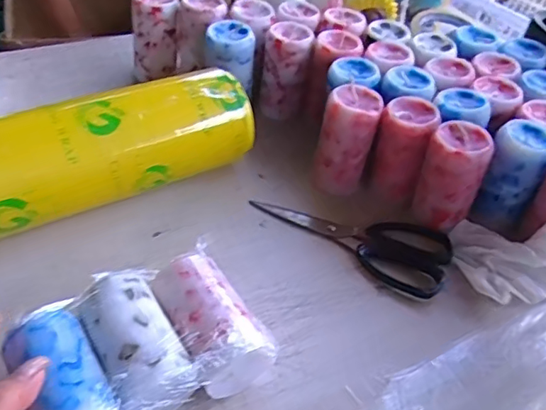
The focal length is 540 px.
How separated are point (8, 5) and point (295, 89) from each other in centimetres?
86.4

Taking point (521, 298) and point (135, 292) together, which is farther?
point (521, 298)

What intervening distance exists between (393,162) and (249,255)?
0.513 feet

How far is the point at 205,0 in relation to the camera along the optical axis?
23.39 inches

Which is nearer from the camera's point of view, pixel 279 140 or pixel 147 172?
pixel 147 172

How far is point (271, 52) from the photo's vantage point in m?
0.572

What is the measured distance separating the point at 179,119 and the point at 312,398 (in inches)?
9.91

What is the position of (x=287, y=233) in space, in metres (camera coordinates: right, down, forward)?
(0.013, 0.025, 0.486)

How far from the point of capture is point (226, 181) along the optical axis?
0.530 m

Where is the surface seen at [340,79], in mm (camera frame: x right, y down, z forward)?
(64, -120, 515)

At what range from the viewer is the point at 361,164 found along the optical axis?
0.504 metres

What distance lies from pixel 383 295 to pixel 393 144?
136 millimetres

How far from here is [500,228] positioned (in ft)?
1.628

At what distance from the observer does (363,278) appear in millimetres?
453

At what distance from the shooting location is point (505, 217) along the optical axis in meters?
0.489

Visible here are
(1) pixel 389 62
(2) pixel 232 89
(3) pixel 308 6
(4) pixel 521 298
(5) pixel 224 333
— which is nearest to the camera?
(5) pixel 224 333

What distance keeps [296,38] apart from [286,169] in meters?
0.141

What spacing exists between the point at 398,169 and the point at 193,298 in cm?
23.1

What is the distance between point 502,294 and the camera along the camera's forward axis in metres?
0.435

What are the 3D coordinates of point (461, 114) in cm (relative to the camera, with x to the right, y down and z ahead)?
(16.5, -7.9, 47.1)

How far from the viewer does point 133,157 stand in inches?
17.76

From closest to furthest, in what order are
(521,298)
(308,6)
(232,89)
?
(521,298)
(232,89)
(308,6)

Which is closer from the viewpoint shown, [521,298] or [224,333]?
[224,333]
